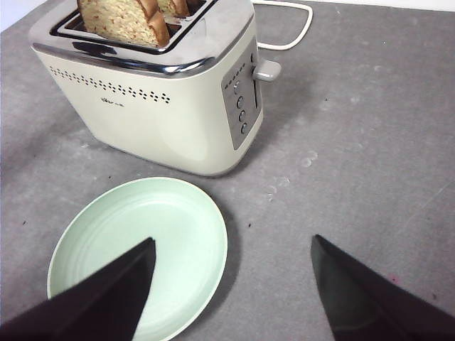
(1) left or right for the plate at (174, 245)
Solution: Left, as far as I can tell.
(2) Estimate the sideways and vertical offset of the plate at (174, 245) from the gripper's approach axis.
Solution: It's 0.069 m left and 0.147 m down in the gripper's frame.
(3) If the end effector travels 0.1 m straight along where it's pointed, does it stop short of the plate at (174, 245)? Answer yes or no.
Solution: yes
